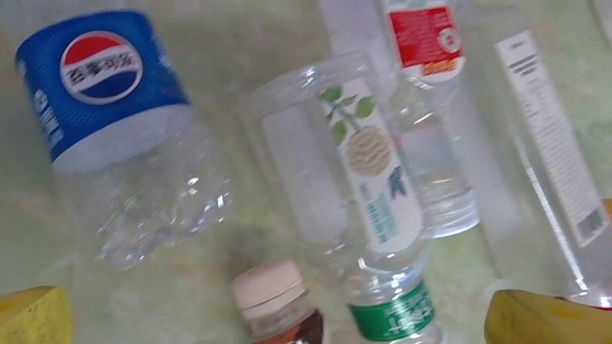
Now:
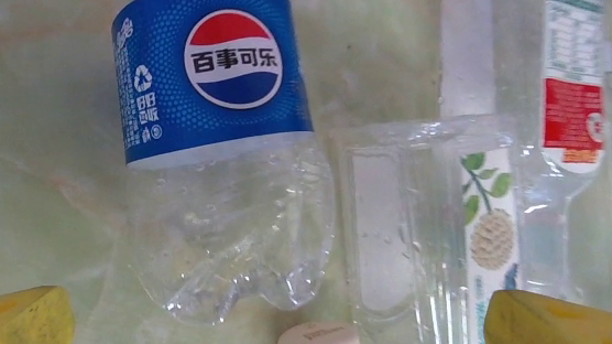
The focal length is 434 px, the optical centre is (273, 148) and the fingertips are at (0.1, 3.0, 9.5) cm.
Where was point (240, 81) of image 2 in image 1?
[108, 80]
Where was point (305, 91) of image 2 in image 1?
[173, 76]
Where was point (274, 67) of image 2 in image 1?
[134, 64]
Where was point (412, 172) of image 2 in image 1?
[289, 117]
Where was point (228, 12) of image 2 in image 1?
[87, 35]
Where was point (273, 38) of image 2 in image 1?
[130, 43]
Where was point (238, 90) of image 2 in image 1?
[108, 88]
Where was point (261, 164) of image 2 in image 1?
[140, 136]
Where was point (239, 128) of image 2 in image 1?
[115, 114]
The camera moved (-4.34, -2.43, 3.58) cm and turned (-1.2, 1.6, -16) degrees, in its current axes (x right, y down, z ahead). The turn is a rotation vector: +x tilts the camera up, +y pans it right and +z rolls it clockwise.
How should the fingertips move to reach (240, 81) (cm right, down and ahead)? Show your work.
Match in image 1: (108, 80)
Lens distortion: small
With the camera's turn undone = (108, 80) rotated by (1.2, -1.6, 16) degrees = (120, 25)
Disparity in x = 120 - 240 = -120 px
Pixels from centre = 120 - 273 = -153 px
Depth = (focal length * move right - pixels from centre * move ahead) / disparity = (434 * (-4.34) - (-153) * 3.58) / (-120) = (-1883.56 - (-547.74)) / (-120) = -1335.82 / (-120) = 11.1 cm
Right of the camera = (x - centre x) * depth / focal length = (240 - 273) * 11.1 / 434 = -0.8 cm
Down from the camera = (y - centre y) * depth / focal length = (81 - 148) * 11.1 / 434 = -1.7 cm
From the fingertips = (right, down, depth) - fingertips = (-0.8, -1.7, 11.1) - (0.1, 3.0, 9.5) = (-0.9, -4.7, 1.6) cm
Between the fingers? no
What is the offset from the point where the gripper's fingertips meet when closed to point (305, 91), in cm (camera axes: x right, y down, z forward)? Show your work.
Match in image 1: (173, 76)
Lens distortion: small
With the camera's turn undone = (173, 76) rotated by (1.2, -1.6, 16) degrees = (185, 39)
Disparity in x = 185 - 305 = -120 px
Pixels from centre = 185 - 273 = -88 px
Depth = (focal length * move right - pixels from centre * move ahead) / disparity = (434 * (-4.34) - (-88) * 3.58) / (-120) = (-1883.56 - (-315.04)) / (-120) = -1568.52 / (-120) = 13.1 cm
Right of the camera = (x - centre x) * depth / focal length = (305 - 273) * 13.1 / 434 = 1.0 cm
Down from the camera = (y - centre y) * depth / focal length = (91 - 148) * 13.1 / 434 = -1.7 cm
From the fingertips = (right, down, depth) - fingertips = (1.0, -1.7, 13.1) - (0.1, 3.0, 9.5) = (0.9, -4.7, 3.6) cm
Between the fingers? no
